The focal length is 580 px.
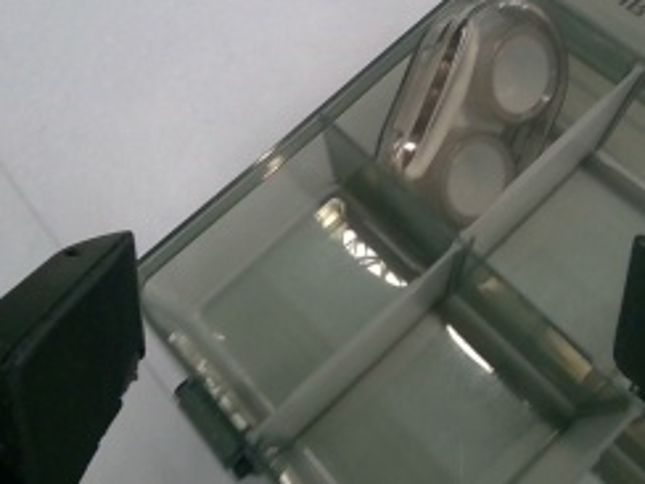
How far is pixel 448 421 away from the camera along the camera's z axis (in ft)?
0.507

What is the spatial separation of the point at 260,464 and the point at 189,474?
0.024 meters

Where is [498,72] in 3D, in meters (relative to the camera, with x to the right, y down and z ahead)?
(0.045, -0.044, 0.147)

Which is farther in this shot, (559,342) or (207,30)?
(207,30)

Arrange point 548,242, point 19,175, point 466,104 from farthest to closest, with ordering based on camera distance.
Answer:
1. point 19,175
2. point 548,242
3. point 466,104

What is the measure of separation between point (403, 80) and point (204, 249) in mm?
70

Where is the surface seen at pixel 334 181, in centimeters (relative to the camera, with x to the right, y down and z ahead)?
(0.4, -1.9, 18.1)

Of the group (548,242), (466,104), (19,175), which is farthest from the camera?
(19,175)

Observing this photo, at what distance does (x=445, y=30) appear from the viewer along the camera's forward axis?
14.4 cm

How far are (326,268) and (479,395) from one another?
56 millimetres

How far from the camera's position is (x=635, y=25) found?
18.3 centimetres

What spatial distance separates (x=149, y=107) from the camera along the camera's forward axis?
204mm

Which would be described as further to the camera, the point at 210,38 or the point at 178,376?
the point at 210,38

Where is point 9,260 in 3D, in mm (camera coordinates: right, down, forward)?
(-104, 6, 191)

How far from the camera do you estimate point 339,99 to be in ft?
0.503

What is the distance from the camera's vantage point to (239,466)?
0.156 metres

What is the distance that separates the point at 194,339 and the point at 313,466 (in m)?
0.051

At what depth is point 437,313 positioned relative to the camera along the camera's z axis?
0.538 ft

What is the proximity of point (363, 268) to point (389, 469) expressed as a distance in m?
0.056

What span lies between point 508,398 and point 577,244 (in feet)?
0.161

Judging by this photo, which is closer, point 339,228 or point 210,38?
point 339,228

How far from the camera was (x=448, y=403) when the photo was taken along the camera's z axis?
156 millimetres

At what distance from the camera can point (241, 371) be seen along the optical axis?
0.550ft
